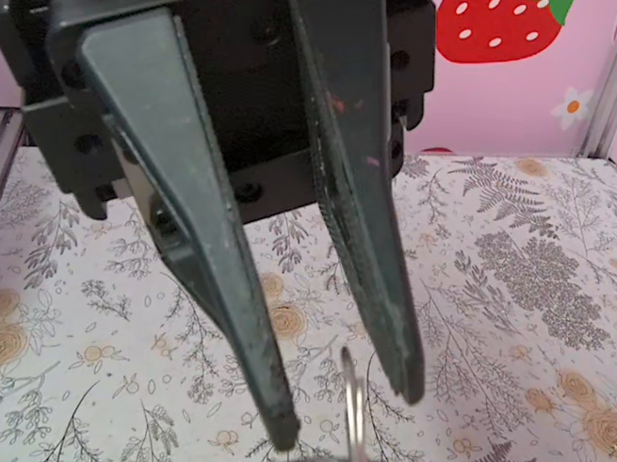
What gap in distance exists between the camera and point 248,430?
1.483 feet

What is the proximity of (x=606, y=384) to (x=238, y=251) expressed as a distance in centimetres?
49.2

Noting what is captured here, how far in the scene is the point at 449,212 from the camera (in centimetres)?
67.6

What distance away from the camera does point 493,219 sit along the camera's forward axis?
674mm

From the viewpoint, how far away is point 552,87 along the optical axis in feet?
2.671

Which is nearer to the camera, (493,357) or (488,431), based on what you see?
(488,431)

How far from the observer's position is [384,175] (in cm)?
11.8

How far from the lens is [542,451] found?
0.463 metres

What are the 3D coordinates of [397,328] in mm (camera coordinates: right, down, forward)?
(16, 15, 109)

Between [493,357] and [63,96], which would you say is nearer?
[63,96]

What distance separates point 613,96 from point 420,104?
0.752m

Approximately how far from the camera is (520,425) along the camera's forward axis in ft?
1.566

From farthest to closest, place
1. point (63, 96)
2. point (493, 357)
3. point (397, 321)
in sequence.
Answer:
1. point (493, 357)
2. point (63, 96)
3. point (397, 321)

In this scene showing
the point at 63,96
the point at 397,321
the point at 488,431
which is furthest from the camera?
the point at 488,431

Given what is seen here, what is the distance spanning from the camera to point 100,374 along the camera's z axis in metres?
0.475

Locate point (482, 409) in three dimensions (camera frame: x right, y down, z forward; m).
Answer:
(0.133, 0.122, 0.483)

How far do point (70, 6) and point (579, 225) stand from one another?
65.5 cm

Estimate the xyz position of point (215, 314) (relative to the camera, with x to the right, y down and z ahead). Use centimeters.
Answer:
(-1.8, 1.5, 13.3)

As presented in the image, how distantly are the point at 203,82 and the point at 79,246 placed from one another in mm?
456

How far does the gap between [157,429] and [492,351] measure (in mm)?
266

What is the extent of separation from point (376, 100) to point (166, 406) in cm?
37.7

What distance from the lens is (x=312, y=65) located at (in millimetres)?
127
